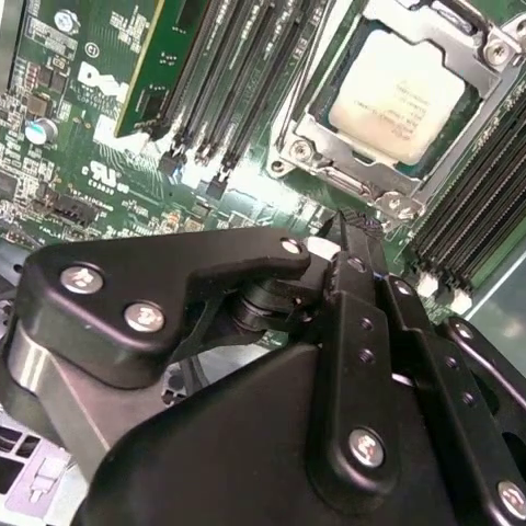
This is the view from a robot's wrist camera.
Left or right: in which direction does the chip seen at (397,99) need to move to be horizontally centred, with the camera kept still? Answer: left
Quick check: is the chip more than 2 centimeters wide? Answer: yep
